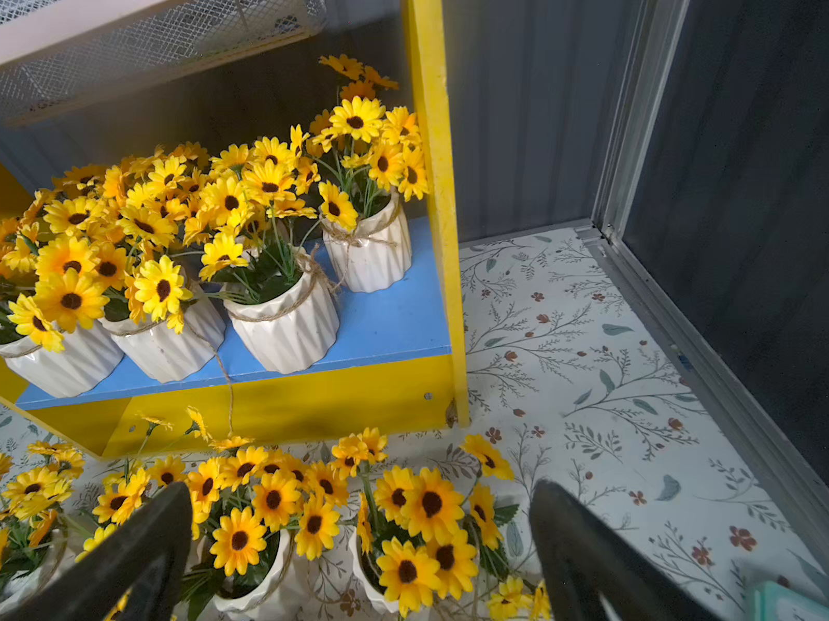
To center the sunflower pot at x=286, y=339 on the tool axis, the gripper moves 7.2 centimeters left and 7.3 centimeters down.
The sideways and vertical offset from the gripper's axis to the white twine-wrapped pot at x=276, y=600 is 7.7 centimeters left and 24.9 centimeters down.
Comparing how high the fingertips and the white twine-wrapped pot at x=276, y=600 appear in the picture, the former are higher.
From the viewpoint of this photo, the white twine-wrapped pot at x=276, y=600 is 29.1 centimeters away.
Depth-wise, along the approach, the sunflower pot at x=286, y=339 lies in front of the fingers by 19.5 centimeters.
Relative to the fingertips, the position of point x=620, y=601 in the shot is lower.
